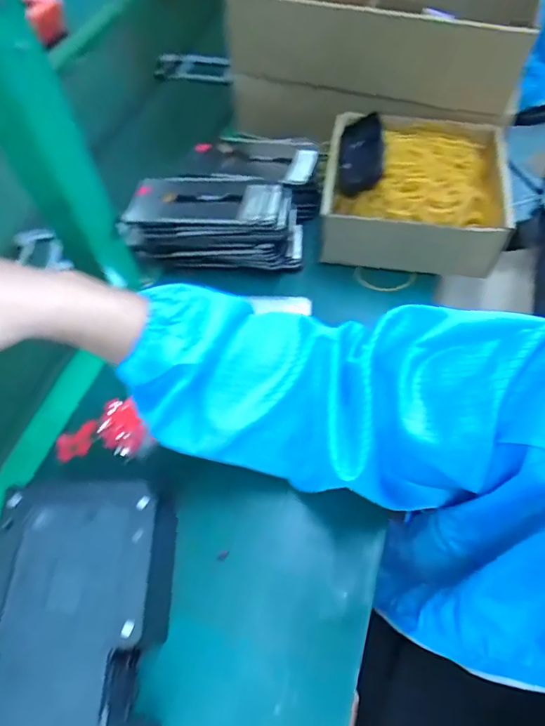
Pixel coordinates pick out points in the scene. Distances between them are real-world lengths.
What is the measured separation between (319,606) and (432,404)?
20.7cm

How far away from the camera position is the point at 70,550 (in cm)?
31.7

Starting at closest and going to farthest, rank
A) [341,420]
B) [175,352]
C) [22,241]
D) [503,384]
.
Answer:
[503,384], [175,352], [341,420], [22,241]

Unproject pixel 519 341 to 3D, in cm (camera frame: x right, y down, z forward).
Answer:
(14.5, -1.3, 26.7)

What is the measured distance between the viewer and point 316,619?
0.373 metres

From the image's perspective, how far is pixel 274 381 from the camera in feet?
1.073

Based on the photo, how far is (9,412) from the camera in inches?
18.99

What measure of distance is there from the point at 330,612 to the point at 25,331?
31.5cm

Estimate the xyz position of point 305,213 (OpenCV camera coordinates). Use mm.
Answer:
(39, -180, 544)

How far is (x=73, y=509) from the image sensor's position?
331 millimetres

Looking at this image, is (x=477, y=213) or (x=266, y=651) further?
(x=477, y=213)

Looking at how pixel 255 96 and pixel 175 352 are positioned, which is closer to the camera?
pixel 175 352

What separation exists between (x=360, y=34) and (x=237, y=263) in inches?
11.70

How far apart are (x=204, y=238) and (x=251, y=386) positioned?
0.779 feet

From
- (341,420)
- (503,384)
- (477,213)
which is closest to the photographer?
(503,384)

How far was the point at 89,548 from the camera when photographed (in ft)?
1.049

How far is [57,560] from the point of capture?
12.31 inches

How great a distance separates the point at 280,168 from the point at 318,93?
0.421ft

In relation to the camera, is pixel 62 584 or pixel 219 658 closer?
pixel 62 584

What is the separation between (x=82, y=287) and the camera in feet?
0.961

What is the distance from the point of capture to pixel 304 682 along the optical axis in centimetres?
35.1

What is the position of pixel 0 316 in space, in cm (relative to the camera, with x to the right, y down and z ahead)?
(-16.0, -2.8, 26.7)

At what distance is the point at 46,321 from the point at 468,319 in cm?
27.5
